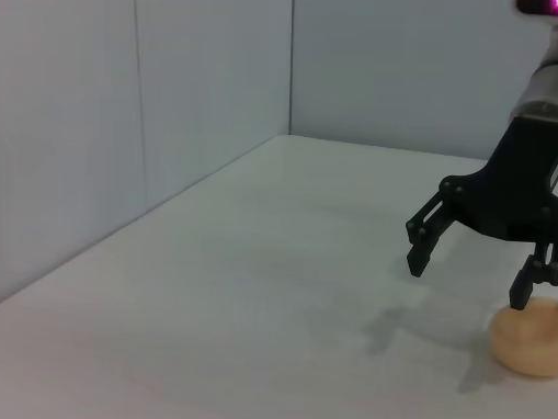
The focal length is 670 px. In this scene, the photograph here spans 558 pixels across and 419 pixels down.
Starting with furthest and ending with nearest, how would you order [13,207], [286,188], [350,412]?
1. [286,188]
2. [13,207]
3. [350,412]

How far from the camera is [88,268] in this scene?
0.595m

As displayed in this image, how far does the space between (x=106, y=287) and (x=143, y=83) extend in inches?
8.36

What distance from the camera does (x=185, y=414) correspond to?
1.373ft

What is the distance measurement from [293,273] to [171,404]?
19.9 cm

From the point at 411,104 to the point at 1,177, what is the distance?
0.594 metres

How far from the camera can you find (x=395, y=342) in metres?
0.498

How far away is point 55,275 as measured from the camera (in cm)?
58.0

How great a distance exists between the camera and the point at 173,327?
510 millimetres

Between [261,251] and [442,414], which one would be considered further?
[261,251]

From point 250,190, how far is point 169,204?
0.102 m

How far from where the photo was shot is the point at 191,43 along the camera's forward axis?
726 millimetres

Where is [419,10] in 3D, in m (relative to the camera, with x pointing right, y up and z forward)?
(0.187, 0.266, 0.892)

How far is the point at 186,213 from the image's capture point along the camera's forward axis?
2.356 ft

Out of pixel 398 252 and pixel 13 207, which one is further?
pixel 398 252

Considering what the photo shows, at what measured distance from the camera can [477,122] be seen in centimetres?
91.7

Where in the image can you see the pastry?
(535,337)

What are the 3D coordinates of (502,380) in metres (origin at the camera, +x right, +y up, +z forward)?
(0.154, -0.118, 0.460)
